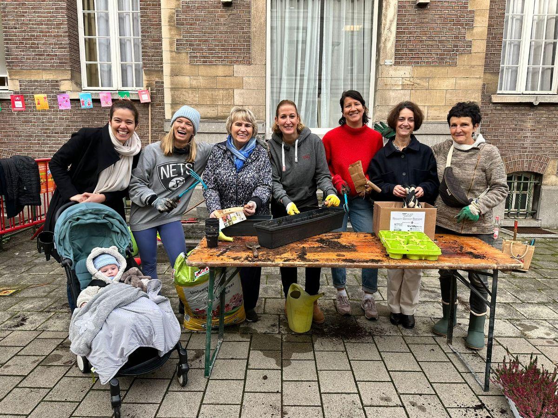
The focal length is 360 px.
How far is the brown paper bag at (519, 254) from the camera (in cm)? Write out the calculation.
Endpoints: (501, 250), (532, 259)
Actual span ≈ 25.9 cm
Span in the image = √((532 − 501)² + (259 − 250)²) = 32 px
Depth = focal length × actual span ÷ span in the image = 360 × 25.9 ÷ 32 = 291.4 cm
